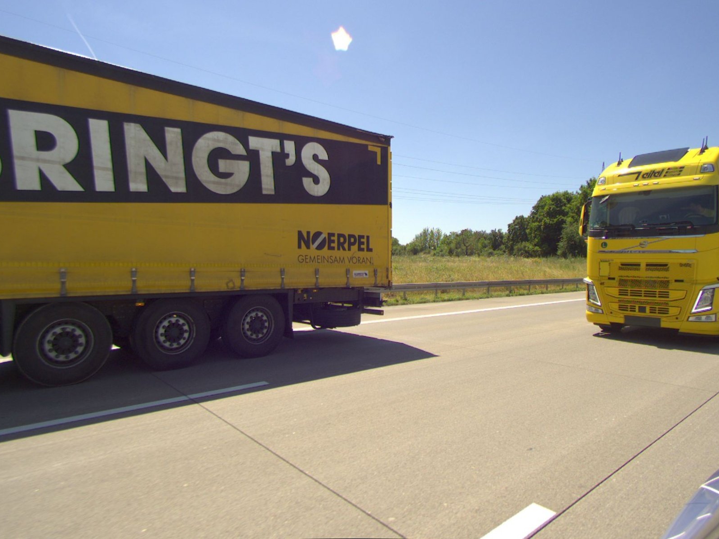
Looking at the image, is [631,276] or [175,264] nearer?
[175,264]

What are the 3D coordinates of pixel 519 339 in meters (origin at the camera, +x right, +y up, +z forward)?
(3.14, -1.33, 8.81)

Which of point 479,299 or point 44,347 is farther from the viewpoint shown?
point 479,299

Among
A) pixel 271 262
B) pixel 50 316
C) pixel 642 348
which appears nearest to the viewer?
pixel 50 316

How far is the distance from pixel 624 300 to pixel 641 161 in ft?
9.38

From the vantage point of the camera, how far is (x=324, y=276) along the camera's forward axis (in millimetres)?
7983

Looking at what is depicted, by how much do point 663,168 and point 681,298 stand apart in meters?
2.50

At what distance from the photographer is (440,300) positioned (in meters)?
18.1

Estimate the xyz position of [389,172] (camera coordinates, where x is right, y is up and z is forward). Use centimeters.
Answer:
(61, 188, 894)

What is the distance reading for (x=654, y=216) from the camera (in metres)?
10.7

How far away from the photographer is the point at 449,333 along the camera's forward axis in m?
9.56

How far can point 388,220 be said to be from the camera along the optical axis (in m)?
9.02

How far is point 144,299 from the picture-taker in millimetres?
6505

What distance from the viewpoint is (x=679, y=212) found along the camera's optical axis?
1029 cm

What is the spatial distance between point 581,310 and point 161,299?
502 inches

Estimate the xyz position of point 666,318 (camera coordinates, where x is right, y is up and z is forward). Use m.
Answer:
(6.00, -0.91, 8.77)

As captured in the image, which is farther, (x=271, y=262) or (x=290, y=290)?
(x=290, y=290)

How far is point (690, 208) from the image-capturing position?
1014cm

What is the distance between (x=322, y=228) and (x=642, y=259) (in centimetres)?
651

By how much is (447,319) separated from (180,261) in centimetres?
767

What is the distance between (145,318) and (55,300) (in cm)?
153

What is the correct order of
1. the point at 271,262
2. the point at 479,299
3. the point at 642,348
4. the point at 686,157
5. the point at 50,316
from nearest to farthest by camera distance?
1. the point at 50,316
2. the point at 271,262
3. the point at 642,348
4. the point at 686,157
5. the point at 479,299

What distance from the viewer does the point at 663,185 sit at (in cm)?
878
